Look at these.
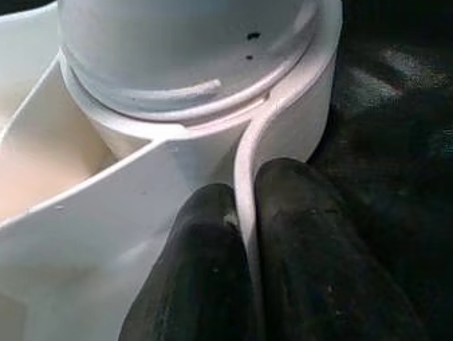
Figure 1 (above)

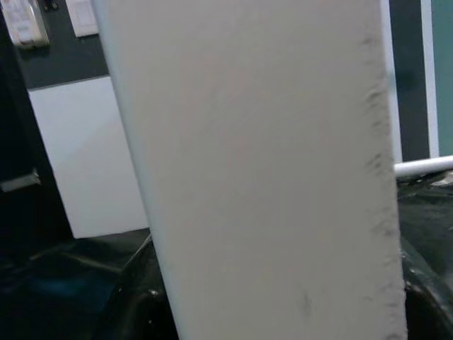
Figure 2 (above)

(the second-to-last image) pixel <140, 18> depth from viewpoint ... 8 cm.
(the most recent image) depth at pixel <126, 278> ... 6 cm.
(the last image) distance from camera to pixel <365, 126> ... 5 cm.
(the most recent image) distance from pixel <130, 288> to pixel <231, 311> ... 2 cm.
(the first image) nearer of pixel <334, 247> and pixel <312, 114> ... Pixel <334, 247>.
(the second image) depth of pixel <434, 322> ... 6 cm.
